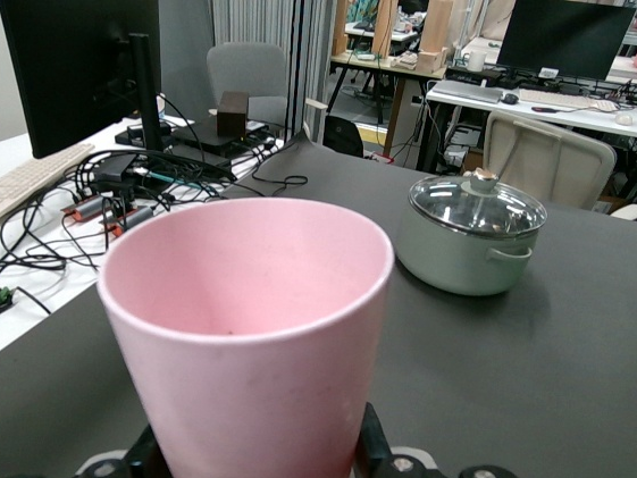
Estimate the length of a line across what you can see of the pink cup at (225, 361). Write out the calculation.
Actual span: about 6.0 cm
Edge pixels: (117, 340), (367, 389)
Span in the image = sqrt((367 - 117)^2 + (389 - 340)^2) = 255 px
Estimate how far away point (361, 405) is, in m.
0.12
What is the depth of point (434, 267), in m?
0.78
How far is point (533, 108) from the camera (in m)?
2.03
